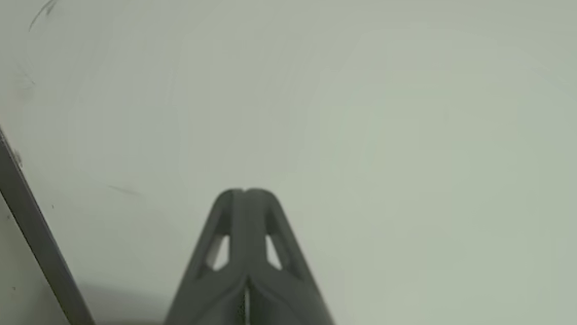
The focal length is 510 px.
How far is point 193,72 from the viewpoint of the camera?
0.569 m

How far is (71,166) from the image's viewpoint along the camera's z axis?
0.679 m

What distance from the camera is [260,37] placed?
1.714ft

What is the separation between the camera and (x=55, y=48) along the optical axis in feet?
1.867

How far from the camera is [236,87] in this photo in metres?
0.560

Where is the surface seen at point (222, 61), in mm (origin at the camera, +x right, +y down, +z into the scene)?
(-71, -112, 550)

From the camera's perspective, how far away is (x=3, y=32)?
558mm

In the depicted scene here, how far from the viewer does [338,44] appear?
1.657 feet

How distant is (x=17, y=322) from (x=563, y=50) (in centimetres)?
76.2

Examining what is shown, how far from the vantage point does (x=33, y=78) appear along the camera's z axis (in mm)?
595

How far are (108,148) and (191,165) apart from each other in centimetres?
11.5

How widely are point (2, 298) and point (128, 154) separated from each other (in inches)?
10.94

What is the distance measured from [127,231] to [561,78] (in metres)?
0.579

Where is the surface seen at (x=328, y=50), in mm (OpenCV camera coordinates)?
(42, -113, 510)

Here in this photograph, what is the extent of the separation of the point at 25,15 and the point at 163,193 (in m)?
0.283

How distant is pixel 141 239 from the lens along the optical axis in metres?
0.734

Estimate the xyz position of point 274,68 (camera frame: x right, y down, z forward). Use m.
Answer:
(-0.013, -0.100, 0.532)
